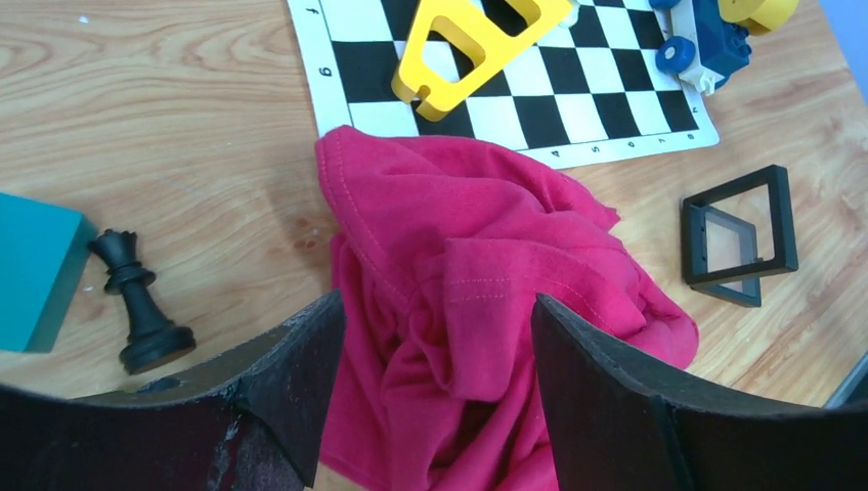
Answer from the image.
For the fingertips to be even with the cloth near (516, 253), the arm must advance 25 mm.
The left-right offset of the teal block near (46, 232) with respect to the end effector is 135 mm to the left.
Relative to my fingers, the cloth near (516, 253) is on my right.
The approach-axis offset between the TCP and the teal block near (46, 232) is 18 mm.
